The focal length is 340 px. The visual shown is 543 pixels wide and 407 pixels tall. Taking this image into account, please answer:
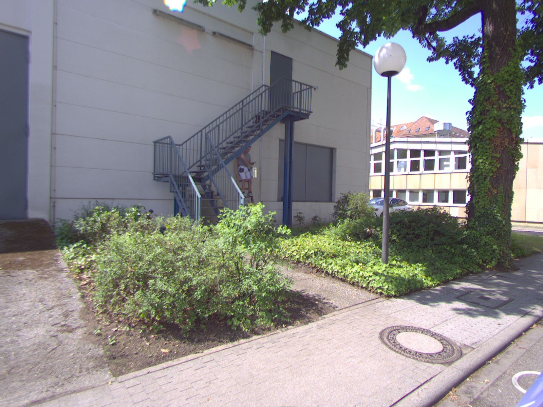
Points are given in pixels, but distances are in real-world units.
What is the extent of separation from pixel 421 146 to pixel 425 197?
13.9 feet

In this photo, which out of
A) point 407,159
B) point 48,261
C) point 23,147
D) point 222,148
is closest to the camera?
point 48,261

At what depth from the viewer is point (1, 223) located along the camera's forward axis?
7098mm

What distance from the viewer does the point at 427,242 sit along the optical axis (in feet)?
22.6

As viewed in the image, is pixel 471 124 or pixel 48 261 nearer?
pixel 48 261

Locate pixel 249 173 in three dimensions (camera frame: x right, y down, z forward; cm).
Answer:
(-72, -96, 1128)

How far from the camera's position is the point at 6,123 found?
7.95m

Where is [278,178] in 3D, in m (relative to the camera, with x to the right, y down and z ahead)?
(0.29, -0.92, 12.75)

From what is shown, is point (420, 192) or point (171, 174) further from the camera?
point (420, 192)

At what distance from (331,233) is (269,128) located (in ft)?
13.8

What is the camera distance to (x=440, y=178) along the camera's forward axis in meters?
25.7

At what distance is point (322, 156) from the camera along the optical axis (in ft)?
46.7

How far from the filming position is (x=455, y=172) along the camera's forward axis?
974 inches

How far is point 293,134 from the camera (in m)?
11.8

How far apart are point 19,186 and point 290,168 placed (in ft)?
24.9

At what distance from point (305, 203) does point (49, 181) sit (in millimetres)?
8384

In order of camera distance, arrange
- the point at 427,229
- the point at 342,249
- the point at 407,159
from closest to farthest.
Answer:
the point at 342,249 < the point at 427,229 < the point at 407,159

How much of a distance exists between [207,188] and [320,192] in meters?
6.26

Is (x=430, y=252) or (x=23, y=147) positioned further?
(x=23, y=147)

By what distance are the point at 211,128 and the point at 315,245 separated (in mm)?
5936

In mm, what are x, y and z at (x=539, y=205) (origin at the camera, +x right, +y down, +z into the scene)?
(17019, 91, 20610)

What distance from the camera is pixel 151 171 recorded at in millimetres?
9910

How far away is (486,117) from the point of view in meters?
6.91
